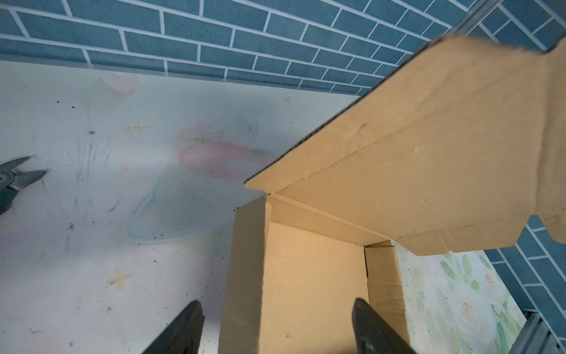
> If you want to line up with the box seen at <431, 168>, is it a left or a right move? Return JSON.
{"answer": "right"}
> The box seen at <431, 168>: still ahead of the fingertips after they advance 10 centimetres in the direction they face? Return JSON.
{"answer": false}
